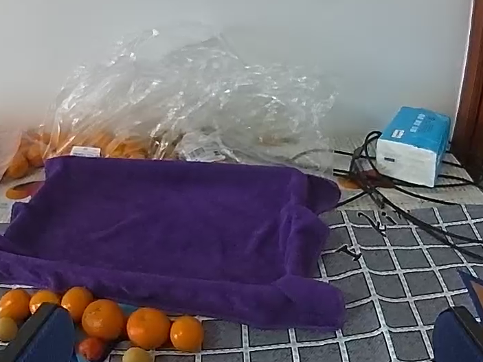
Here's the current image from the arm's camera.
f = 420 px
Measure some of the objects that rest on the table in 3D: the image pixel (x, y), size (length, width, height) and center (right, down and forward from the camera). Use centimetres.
- orange fruit: [148, 328]; [3.3, 3.2, 2.4]; [-8.3, 13.4, 35.7] cm
- orange fruit: [186, 332]; [2.7, 2.5, 1.8]; [-5.0, 13.7, 35.5] cm
- orange fruit: [104, 319]; [3.7, 3.1, 2.5]; [-12.7, 13.1, 36.2] cm

